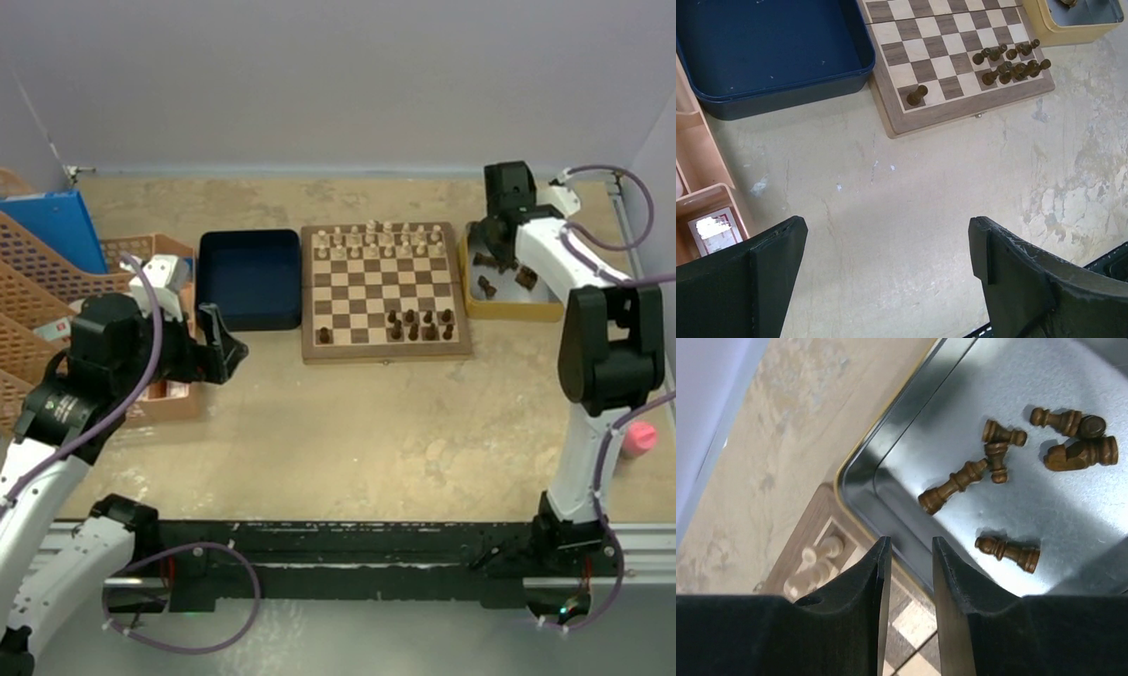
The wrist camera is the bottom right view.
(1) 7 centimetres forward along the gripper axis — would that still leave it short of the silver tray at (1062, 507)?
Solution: No
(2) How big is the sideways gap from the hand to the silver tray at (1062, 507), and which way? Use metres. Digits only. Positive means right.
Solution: 0.097
